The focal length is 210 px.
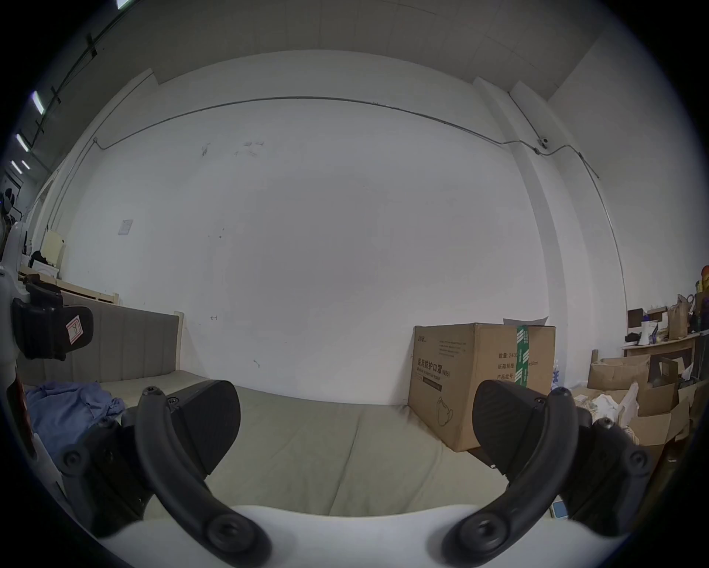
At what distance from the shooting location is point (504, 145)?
1.934 m

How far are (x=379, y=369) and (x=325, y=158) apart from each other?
1.575m

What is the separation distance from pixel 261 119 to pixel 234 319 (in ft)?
6.162

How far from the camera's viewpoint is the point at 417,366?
1099mm

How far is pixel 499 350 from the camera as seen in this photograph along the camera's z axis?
63.3 cm

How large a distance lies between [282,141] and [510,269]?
2227 mm

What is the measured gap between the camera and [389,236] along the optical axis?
136.5 centimetres

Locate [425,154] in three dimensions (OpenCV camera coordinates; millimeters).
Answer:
(646, -1185, 1607)

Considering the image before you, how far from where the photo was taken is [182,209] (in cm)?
123.6

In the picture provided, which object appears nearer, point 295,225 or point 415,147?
point 295,225

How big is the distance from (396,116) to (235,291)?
2209mm

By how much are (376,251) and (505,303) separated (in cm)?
111.5

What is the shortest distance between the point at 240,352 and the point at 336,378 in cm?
59.9

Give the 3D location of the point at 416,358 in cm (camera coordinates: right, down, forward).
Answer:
(36.4, 43.4, 114.8)

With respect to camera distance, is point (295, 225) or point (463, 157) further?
point (463, 157)

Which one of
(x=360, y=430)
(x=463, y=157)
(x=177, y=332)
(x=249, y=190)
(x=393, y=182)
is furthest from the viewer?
(x=463, y=157)

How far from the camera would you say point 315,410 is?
0.915 meters

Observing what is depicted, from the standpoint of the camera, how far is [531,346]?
646mm

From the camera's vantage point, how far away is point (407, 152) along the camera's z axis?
1.582 m

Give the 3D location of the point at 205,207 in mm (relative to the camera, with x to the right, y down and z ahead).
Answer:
(-1133, -583, 1261)

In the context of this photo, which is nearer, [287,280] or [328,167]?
[287,280]

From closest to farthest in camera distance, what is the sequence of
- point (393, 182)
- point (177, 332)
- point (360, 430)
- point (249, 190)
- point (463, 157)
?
point (360, 430) < point (177, 332) < point (249, 190) < point (393, 182) < point (463, 157)

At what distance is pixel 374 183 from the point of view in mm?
1450
